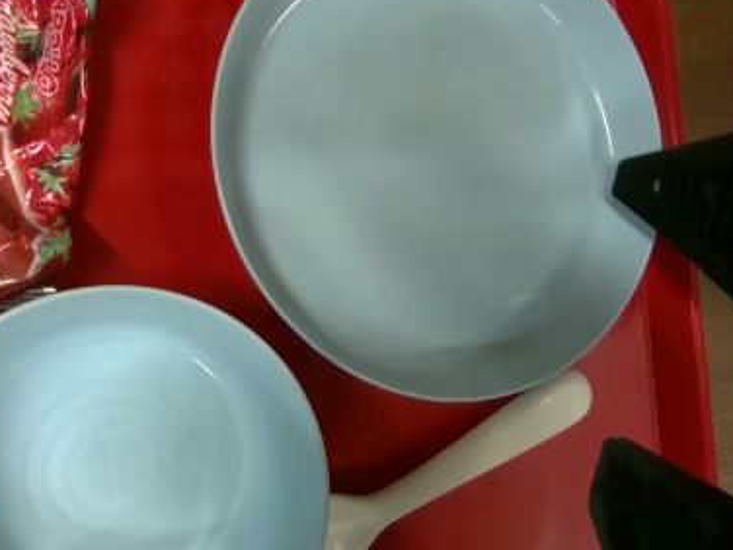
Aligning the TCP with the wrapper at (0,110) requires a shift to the left.
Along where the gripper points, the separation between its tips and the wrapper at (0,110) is 4.9 in.
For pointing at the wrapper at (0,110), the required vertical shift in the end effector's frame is up.
